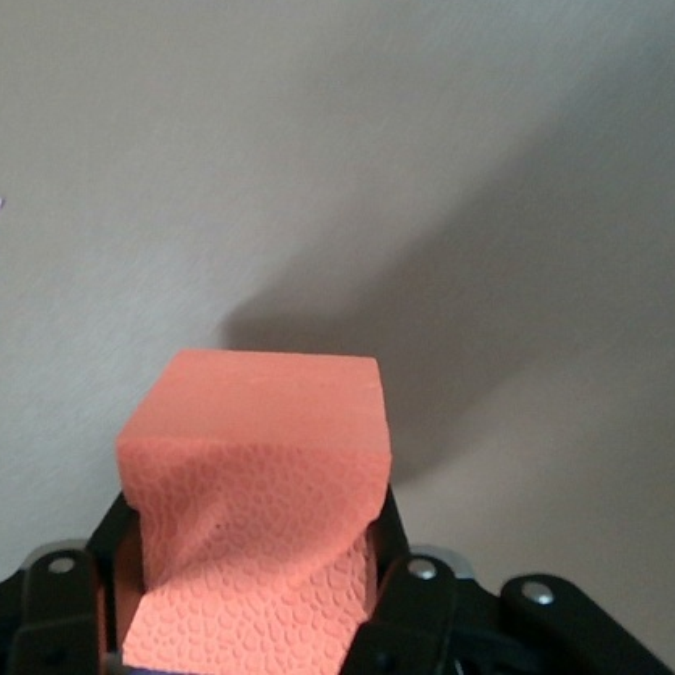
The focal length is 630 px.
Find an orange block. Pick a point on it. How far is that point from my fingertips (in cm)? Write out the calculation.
Where the fingertips would meet: at (258, 531), depth: about 16.4 cm
Orange block: at (254, 457), depth: about 13.0 cm
Forward = object depth - fingertip depth = 13.0 - 16.4 = -3.4 cm
Right of the fingertips: about 0.1 cm
Down from the fingertips: about -2.8 cm
Straight-line distance = sqrt(forward^2 + right^2 + down^2) = sqrt((-3.4)^2 + 0.1^2 + (-2.8)^2) = 4.4 cm
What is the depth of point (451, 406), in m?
0.215
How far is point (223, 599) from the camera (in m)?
0.138
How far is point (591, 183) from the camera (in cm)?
20.0
